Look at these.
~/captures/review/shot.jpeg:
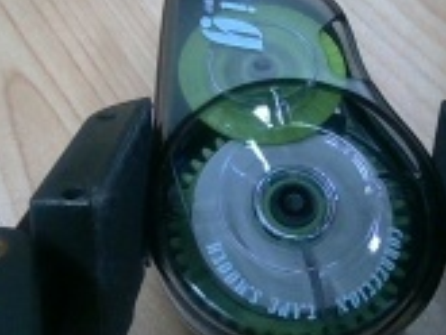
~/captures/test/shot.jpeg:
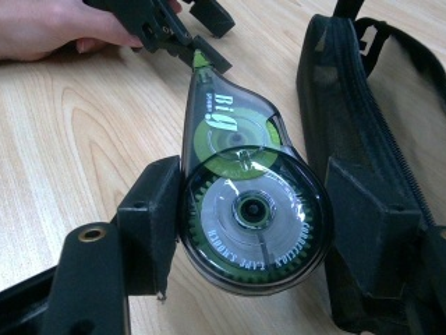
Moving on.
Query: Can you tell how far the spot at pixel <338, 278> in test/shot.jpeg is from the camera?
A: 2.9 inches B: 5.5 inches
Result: B: 5.5 inches
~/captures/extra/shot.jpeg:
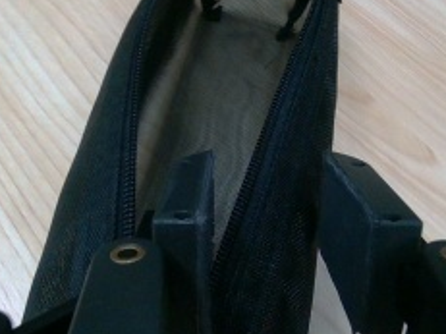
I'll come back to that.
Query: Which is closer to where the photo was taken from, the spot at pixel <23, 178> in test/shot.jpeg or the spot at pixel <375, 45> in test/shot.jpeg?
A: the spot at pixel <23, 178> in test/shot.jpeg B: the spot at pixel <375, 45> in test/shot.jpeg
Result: A: the spot at pixel <23, 178> in test/shot.jpeg
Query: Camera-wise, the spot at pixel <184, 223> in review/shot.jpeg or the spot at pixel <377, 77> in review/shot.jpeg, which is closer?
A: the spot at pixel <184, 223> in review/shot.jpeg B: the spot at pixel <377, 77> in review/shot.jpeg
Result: A: the spot at pixel <184, 223> in review/shot.jpeg
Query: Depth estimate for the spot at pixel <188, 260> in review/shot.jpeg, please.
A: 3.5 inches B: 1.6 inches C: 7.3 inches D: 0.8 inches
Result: A: 3.5 inches
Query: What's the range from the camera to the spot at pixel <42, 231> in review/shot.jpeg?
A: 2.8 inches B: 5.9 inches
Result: A: 2.8 inches
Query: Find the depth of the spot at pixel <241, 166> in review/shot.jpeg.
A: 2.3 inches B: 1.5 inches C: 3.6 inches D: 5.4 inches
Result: C: 3.6 inches
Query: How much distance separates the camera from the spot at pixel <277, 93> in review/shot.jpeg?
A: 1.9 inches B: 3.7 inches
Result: B: 3.7 inches
